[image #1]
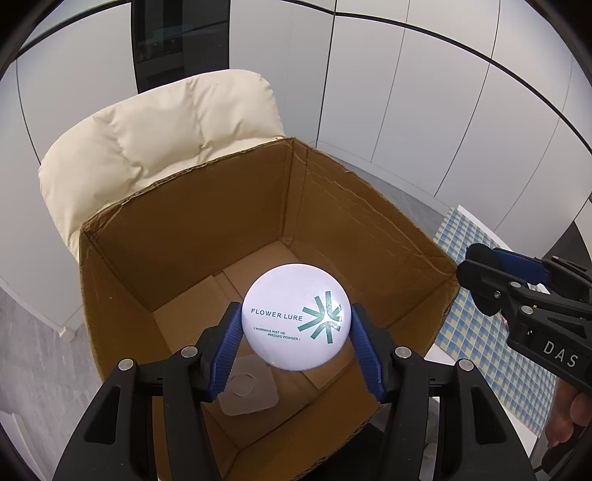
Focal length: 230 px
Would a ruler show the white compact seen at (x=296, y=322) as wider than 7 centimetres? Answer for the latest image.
no
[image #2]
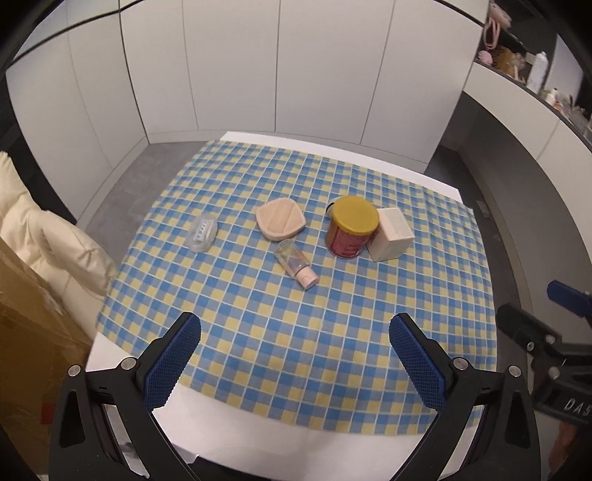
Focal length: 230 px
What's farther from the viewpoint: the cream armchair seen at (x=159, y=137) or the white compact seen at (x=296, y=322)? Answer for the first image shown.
the cream armchair
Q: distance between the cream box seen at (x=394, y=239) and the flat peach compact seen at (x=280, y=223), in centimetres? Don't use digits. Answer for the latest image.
fourteen centimetres
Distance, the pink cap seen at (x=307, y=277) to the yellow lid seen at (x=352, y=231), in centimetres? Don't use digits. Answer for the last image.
seven centimetres
